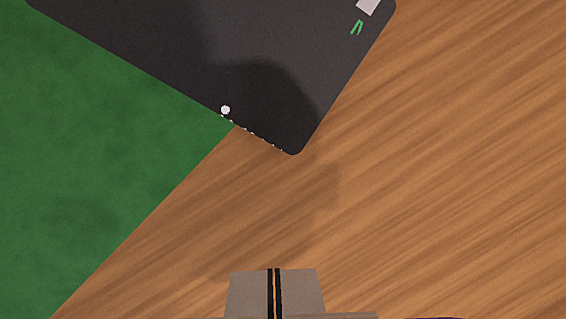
Is the card at (239, 52) nearer than 0.2 m to the camera or not? Answer yes or no. -> yes
Compute the norm of the vector from the card at (239, 52) to the spot at pixel (428, 197). -> 0.078 m
For the spot at pixel (57, 26) and the spot at pixel (141, 268), which is farther from the camera? -> the spot at pixel (141, 268)
Looking at this photo, what's the depth of the spot at pixel (204, 191)? -> 0.156 m
Length of the straight line joining the spot at pixel (204, 191) and the spot at pixel (141, 268)? -> 0.033 m
What's the depth to the spot at pixel (383, 3)? -> 0.142 m
How far would I have to move to get from the spot at pixel (57, 26) to the spot at pixel (535, 89) in a straight line? -> 0.142 m
Do you think the spot at pixel (428, 197) or the spot at pixel (176, 58) is closer to the camera? -> the spot at pixel (176, 58)
